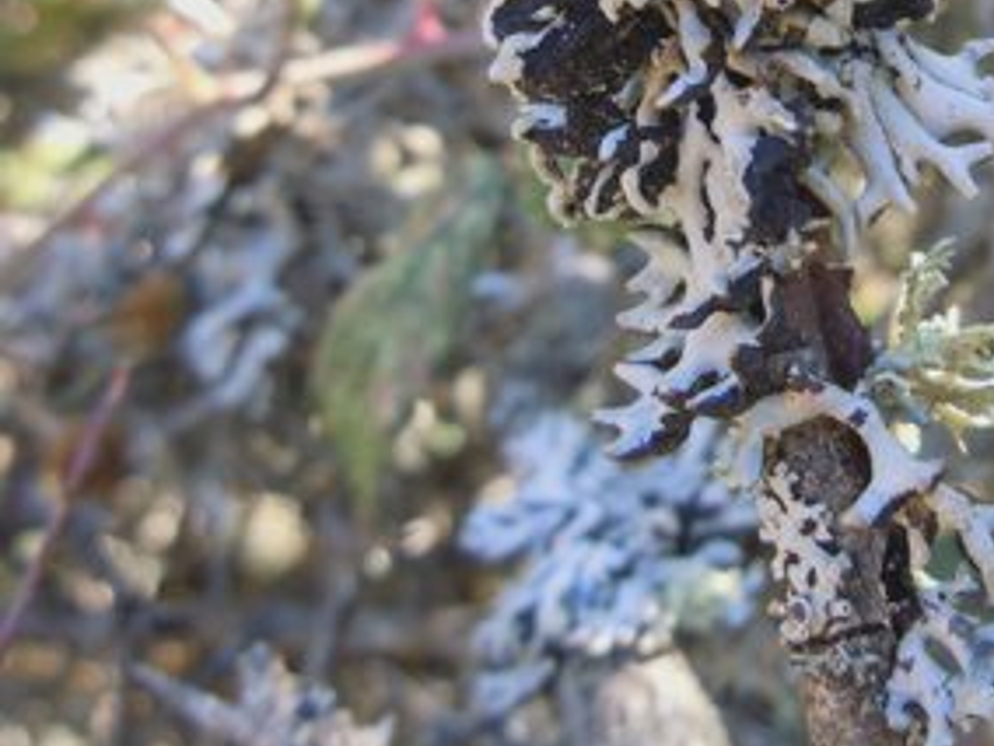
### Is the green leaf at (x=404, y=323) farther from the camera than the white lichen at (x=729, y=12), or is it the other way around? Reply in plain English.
The green leaf lies farther out.

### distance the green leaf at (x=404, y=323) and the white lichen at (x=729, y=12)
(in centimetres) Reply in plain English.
Roughly 14 cm in a straight line.

